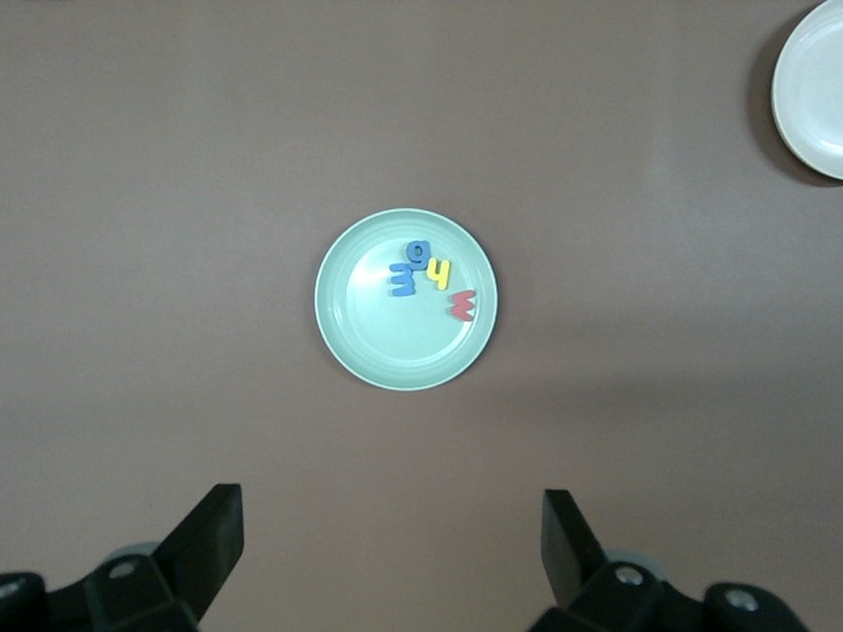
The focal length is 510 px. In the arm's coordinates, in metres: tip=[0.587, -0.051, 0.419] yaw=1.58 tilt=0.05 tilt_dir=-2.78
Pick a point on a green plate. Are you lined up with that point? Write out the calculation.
Green plate: pixel (395, 354)
Where the gripper would land: (423, 359)
Offset right in the picture ≈ -0.032 m
Offset up in the picture ≈ 0.006 m
Picture right, in the arm's axes = (cos(yaw), sin(yaw)) = (cos(1.58), sin(1.58)) = (-0.009, 1.000)
Picture up, in the arm's axes = (-sin(yaw), cos(yaw)) = (-1.000, -0.009)
Move = offset right * picture right + offset up * picture up = -0.032 * (-0.009, 1.000) + 0.006 * (-1.000, -0.009) = (-0.006, -0.032) m
Target = tip + move = (0.587, -0.051) + (-0.006, -0.032) = (0.581, -0.083) m
Distance to move = sqrt((-0.006)^2 + (-0.032)^2) = 0.033 m
Lined up (within 0.02 m)? 0.033 >= 0.02, so no
